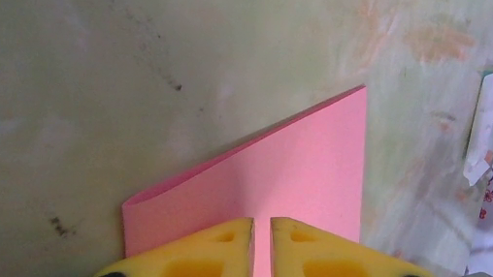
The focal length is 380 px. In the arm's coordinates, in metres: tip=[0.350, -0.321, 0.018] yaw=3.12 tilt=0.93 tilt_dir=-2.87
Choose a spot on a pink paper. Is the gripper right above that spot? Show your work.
Pink paper: pixel (299, 172)
Going straight down, the gripper lands at: (248, 205)
Gap right in the picture ≈ 0.023 m
Gap up in the picture ≈ -0.001 m
Picture right, in the arm's axes = (cos(yaw), sin(yaw)) = (cos(3.12), sin(3.12)) = (-1.000, 0.022)
Picture up, in the arm's axes = (-sin(yaw), cos(yaw)) = (-0.022, -1.000)
Move = gap right * picture right + gap up * picture up = 0.023 * (-1.000, 0.022) + (-0.001) * (-0.022, -1.000) = (-0.023, 0.002) m
New position = tip + move = (0.350, -0.321) + (-0.023, 0.002) = (0.327, -0.319) m
Distance to move = sqrt((-0.023)^2 + 0.002^2) = 0.023 m
Lined up (within 0.02 m)? 0.023 >= 0.02, so no
